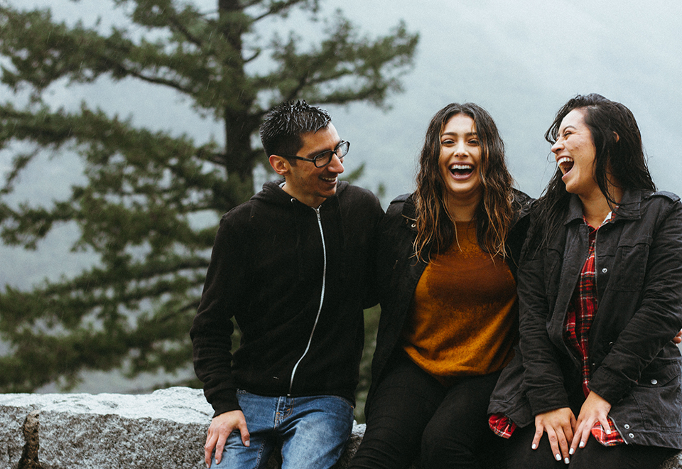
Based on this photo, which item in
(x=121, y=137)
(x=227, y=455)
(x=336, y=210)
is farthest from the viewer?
(x=121, y=137)

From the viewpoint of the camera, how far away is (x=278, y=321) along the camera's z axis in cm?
229

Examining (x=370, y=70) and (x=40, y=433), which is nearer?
(x=40, y=433)

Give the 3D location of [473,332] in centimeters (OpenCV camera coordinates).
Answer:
(51, 38, 220)

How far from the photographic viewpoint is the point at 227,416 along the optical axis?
211 cm

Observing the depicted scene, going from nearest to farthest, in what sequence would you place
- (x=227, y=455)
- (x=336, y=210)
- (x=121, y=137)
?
(x=227, y=455), (x=336, y=210), (x=121, y=137)

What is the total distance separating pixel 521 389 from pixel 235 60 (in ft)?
21.0

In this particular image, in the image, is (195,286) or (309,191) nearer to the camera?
(309,191)

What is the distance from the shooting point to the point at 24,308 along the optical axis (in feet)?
24.7

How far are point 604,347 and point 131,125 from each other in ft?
22.4

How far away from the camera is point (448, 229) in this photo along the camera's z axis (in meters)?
2.31

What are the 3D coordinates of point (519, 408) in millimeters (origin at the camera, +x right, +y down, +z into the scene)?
(601, 585, 1931)

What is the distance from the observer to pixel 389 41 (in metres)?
7.87

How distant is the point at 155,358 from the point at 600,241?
7.09 meters

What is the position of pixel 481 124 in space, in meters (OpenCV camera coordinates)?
(0.56, -0.44, 2.30)

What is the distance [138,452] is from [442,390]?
1262 mm

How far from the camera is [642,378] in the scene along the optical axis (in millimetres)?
1858

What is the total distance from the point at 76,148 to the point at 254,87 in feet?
8.17

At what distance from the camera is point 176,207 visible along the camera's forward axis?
7.52 meters

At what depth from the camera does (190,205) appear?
25.0 feet

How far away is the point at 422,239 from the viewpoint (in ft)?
7.59

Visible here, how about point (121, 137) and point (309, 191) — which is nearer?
point (309, 191)

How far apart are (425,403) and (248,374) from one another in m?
0.69
